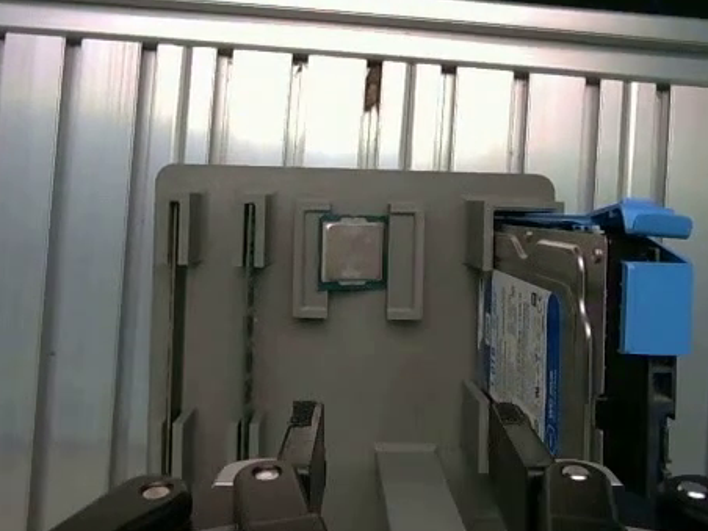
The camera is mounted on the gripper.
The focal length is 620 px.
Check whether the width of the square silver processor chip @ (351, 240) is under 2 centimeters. No.
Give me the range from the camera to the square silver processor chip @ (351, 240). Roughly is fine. 0.31 meters.
